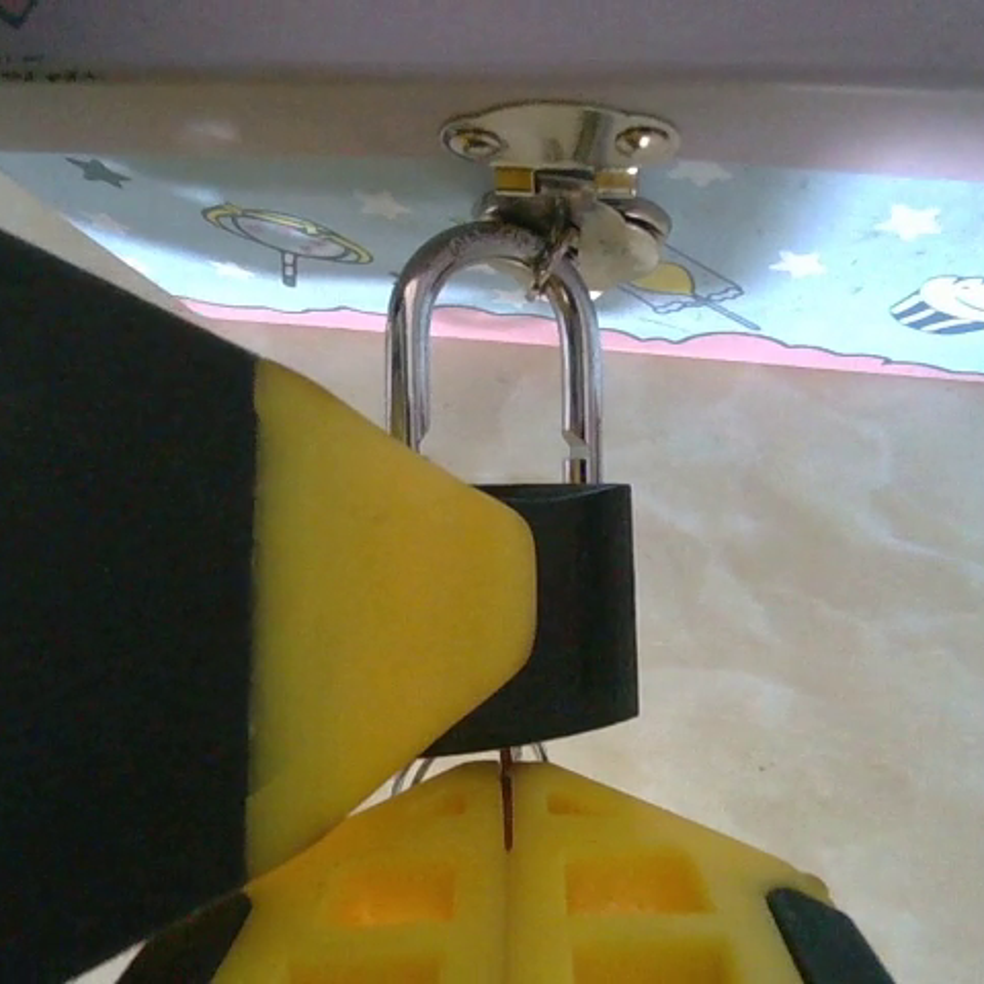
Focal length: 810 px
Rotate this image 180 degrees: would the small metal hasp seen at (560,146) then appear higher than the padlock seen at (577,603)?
no
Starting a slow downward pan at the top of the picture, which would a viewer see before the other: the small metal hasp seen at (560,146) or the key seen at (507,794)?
the small metal hasp
